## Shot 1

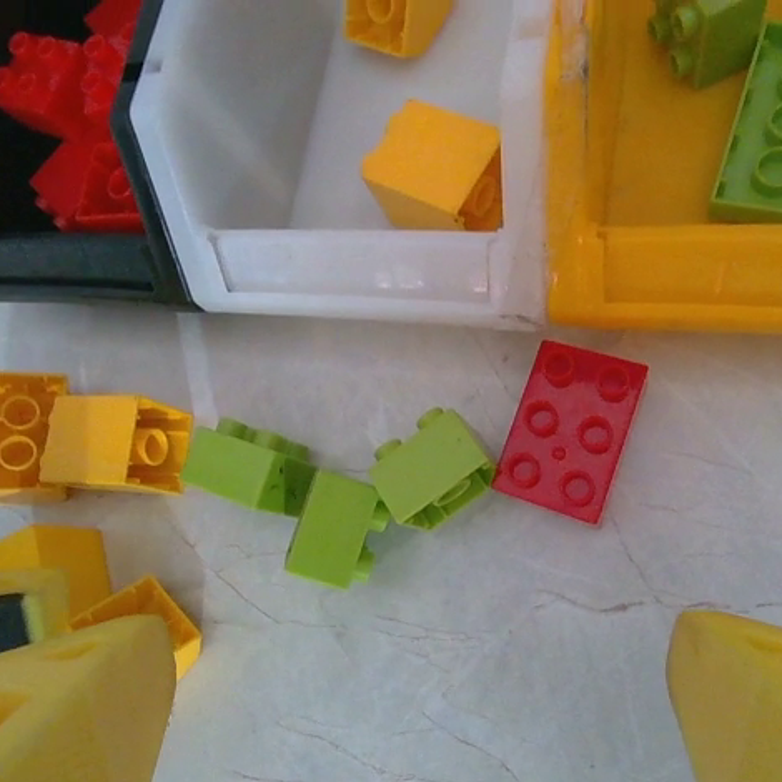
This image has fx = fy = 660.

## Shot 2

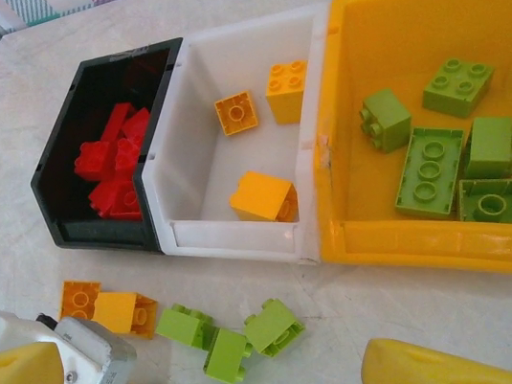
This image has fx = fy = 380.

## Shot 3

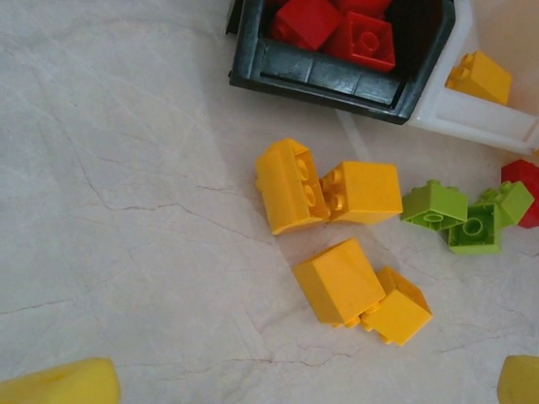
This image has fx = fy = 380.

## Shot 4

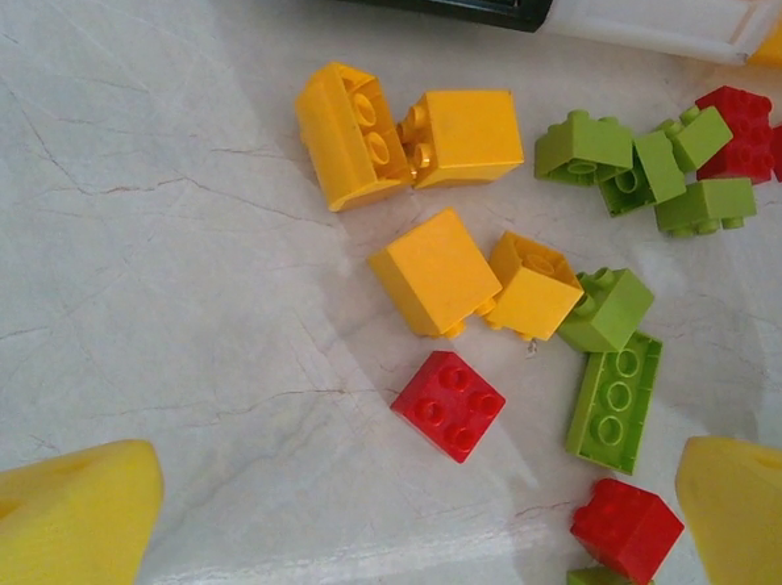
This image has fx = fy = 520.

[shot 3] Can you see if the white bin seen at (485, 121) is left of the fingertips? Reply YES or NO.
NO
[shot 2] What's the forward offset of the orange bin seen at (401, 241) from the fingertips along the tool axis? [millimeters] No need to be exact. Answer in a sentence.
The orange bin seen at (401, 241) is 119 millimetres ahead.
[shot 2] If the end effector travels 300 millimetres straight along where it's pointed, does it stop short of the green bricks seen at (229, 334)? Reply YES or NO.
NO
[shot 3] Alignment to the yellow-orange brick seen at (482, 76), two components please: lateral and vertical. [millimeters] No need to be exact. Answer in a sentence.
Move 135 millimetres to the right and 54 millimetres up to align with the yellow-orange brick seen at (482, 76).
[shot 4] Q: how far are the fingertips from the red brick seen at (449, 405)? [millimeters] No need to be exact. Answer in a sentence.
The fingertips are 109 millimetres from the red brick seen at (449, 405).
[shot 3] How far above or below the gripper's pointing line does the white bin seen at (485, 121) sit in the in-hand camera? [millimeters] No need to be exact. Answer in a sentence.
I'd say 26 millimetres up.
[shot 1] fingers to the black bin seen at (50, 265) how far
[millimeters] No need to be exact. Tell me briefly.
225 millimetres in a straight line.
